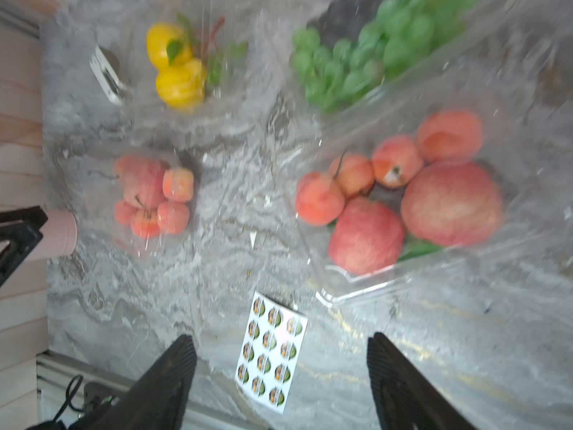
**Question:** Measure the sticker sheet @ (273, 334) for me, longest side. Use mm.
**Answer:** 124 mm

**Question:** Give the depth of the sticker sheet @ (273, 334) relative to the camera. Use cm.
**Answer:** 30.4 cm

